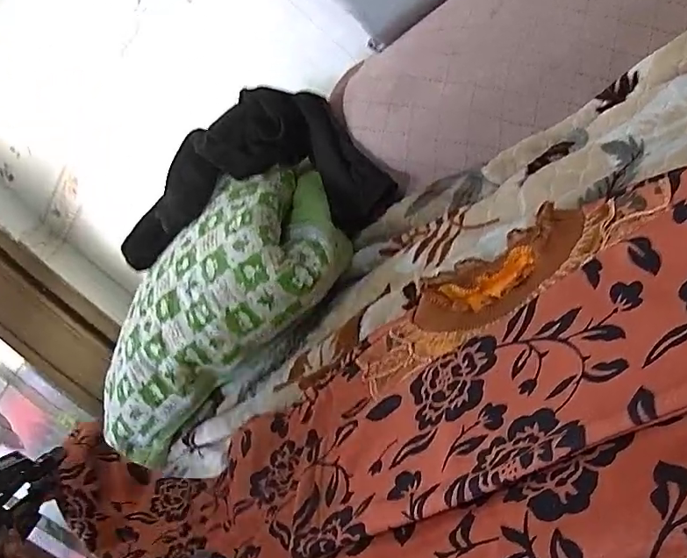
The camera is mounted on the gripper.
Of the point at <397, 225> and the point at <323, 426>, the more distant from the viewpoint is the point at <397, 225>.
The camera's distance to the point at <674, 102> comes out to 39 centimetres.
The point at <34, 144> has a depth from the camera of 118 centimetres.
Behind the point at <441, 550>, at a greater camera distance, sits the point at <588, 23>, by 23 centimetres.
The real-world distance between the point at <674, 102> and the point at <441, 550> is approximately 41 centimetres.
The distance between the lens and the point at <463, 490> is 26 centimetres.
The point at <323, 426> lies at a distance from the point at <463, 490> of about 21 centimetres.
